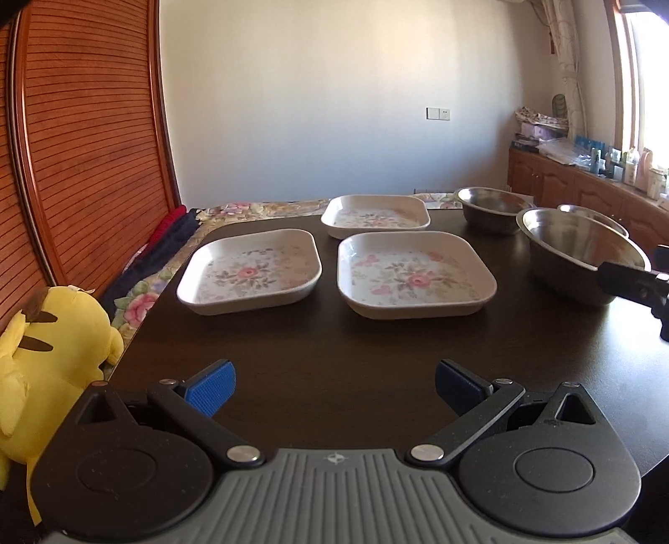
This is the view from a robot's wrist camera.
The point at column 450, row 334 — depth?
About 23.8 centimetres

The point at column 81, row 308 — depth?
About 46.0 centimetres

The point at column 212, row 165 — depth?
About 194.5 centimetres

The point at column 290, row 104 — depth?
About 176.3 centimetres

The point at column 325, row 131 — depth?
About 186.8 centimetres

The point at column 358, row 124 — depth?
About 184.9 centimetres

